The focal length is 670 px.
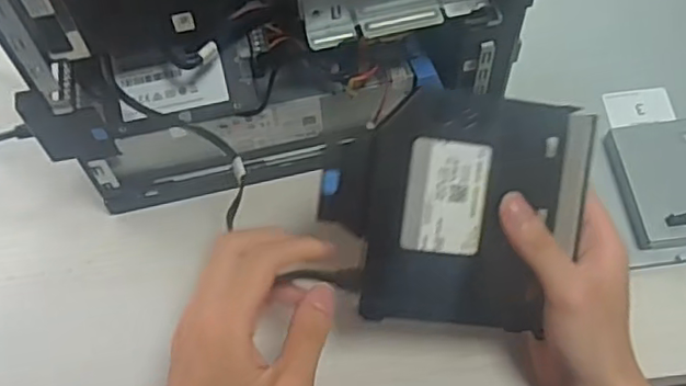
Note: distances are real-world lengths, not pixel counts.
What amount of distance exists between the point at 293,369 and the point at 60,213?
10.41 inches

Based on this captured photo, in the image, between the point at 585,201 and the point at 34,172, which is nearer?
the point at 585,201

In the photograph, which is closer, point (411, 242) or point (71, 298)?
point (411, 242)

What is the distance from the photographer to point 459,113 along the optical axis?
380 millimetres

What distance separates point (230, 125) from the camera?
47.5cm

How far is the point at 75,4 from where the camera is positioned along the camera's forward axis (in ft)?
1.218

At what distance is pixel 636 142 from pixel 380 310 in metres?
0.242

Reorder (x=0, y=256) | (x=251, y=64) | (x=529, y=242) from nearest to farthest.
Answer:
(x=529, y=242) → (x=251, y=64) → (x=0, y=256)

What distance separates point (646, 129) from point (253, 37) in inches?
11.46

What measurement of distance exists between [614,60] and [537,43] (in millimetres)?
66

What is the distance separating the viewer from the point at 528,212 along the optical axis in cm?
38.0

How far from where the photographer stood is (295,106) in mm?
479

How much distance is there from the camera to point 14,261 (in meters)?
0.492

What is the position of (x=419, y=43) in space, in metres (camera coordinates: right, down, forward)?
(0.055, -0.108, 0.480)

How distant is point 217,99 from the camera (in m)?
0.444

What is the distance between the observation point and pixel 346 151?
1.251 feet

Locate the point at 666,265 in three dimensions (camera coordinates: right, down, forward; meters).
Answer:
(0.230, 0.052, 0.474)

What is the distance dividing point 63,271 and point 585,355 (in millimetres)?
363

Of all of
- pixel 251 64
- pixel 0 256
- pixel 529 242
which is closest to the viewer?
pixel 529 242

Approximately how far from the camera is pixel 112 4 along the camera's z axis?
1.247ft

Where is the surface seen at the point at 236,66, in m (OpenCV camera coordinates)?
(-0.071, -0.085, 0.446)

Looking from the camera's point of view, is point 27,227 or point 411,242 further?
point 27,227

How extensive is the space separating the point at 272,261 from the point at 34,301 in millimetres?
227
